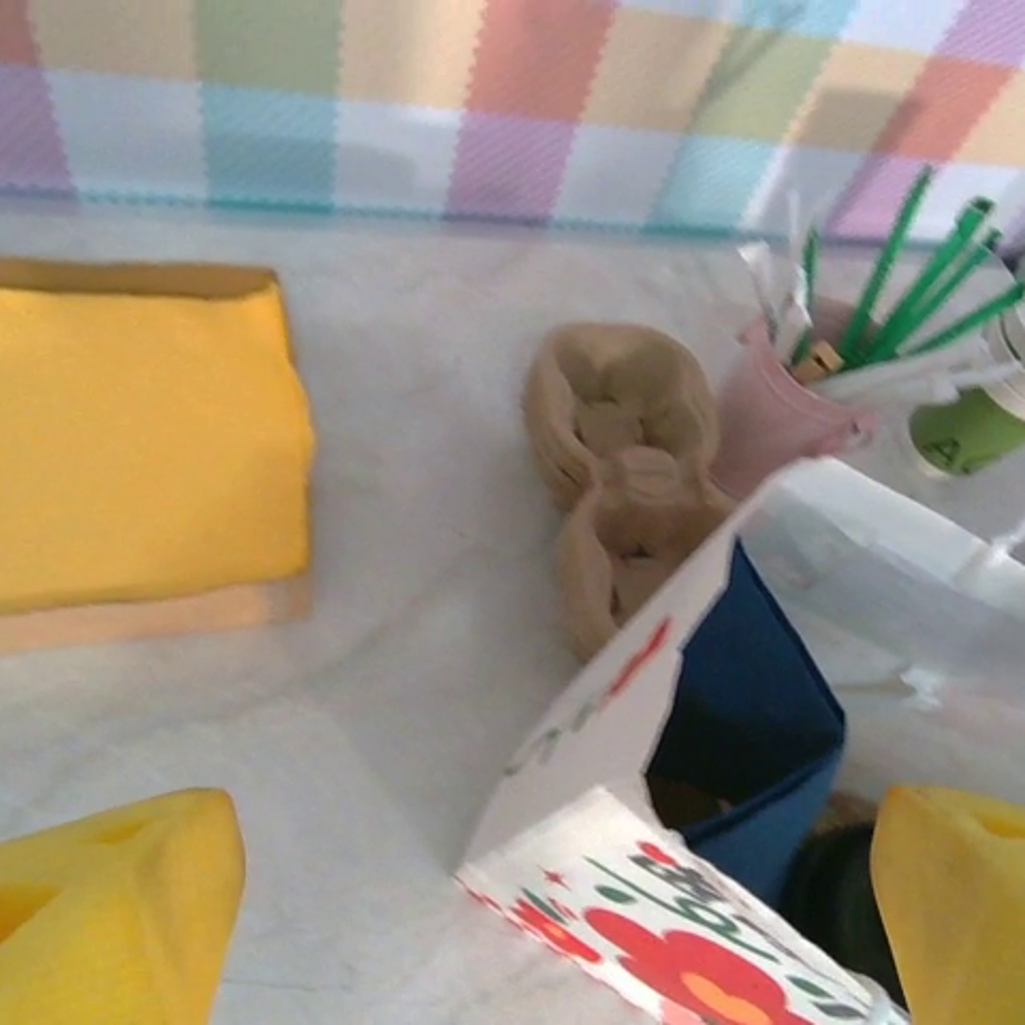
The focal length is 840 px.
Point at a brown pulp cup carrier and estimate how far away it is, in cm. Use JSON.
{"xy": [620, 415], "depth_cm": 53.1}
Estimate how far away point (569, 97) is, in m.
0.602
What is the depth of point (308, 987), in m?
0.375
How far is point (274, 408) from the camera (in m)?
0.485
